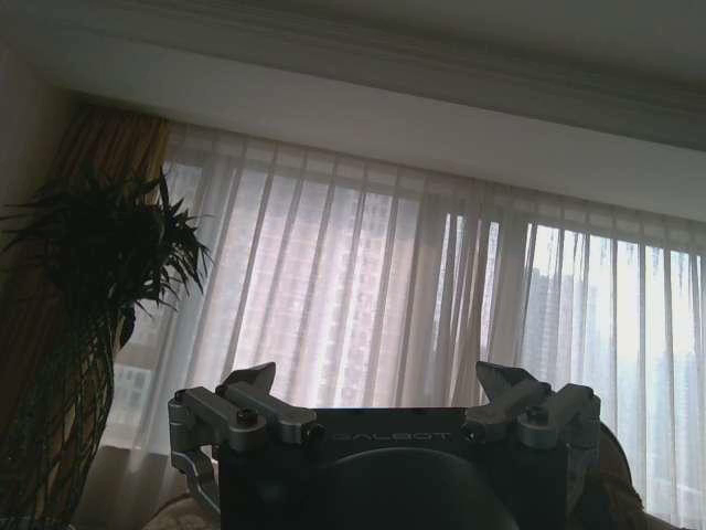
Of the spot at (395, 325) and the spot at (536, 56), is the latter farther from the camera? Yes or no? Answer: no
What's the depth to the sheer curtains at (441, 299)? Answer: It's roughly 2.54 metres from the lens.
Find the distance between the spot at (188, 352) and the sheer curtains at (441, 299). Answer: Somewhere around 1.46 metres.
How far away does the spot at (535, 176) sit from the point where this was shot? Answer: Roughly 2.36 metres.
